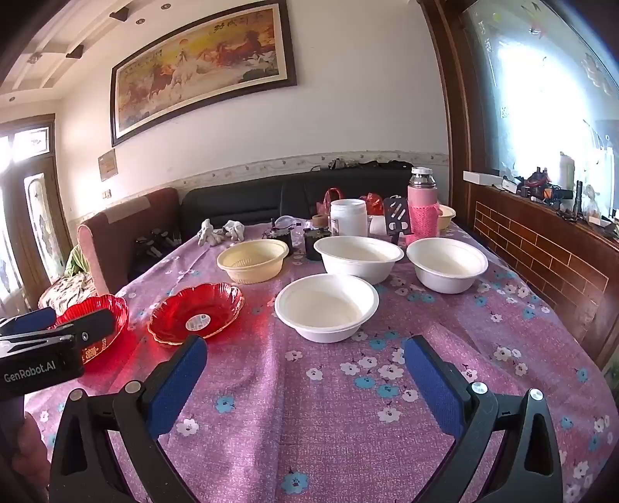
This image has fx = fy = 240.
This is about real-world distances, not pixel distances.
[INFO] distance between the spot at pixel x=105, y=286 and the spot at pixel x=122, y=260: 213 mm
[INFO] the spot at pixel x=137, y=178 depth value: 1779 mm
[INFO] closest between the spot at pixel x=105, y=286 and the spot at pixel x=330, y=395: the spot at pixel x=330, y=395
